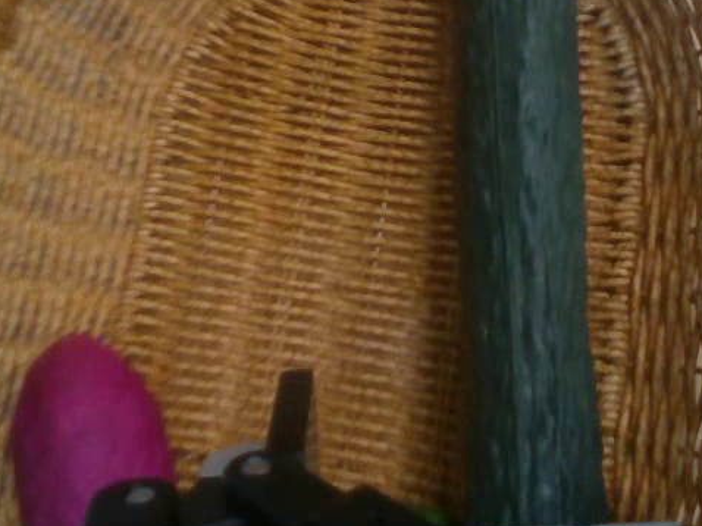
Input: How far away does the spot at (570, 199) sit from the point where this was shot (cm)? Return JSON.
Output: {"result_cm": 26.4}
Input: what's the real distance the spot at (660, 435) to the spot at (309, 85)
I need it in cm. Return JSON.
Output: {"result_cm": 16.8}
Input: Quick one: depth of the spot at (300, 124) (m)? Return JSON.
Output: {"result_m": 0.321}
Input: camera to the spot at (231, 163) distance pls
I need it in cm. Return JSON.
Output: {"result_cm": 32.3}
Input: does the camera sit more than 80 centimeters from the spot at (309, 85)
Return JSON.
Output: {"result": false}
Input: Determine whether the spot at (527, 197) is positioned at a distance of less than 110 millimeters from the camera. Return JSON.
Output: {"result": false}
